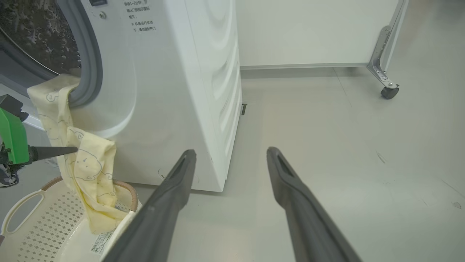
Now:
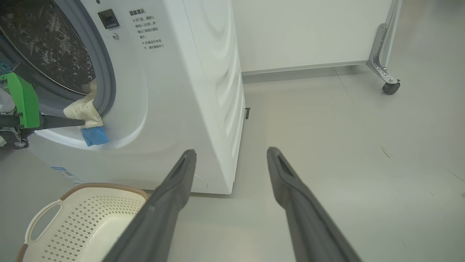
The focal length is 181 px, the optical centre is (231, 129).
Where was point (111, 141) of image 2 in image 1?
[95, 131]
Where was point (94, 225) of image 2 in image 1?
[78, 217]
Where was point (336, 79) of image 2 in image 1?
[336, 80]
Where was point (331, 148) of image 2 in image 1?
[326, 150]
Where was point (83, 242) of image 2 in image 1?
[66, 235]
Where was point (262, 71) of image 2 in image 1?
[261, 67]
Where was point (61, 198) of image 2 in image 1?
[43, 188]
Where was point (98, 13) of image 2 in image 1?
out of view
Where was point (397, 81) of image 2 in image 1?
[396, 86]
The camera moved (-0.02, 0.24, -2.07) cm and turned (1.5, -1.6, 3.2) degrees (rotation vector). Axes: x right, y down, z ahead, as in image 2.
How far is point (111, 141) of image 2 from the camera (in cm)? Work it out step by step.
In image 1: (95, 131)
Lens distortion: small
Corrected for the turn = (95, 131) rotated by (-1.5, 1.6, -3.2) degrees = (103, 143)
Disparity in x = 103 - 111 = -8 px, too small to triangulate
Depth ≈ 41.8 cm
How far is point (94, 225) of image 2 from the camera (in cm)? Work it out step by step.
In image 1: (78, 217)
Lens distortion: too large to triangulate
Depth ≈ 50.5 cm
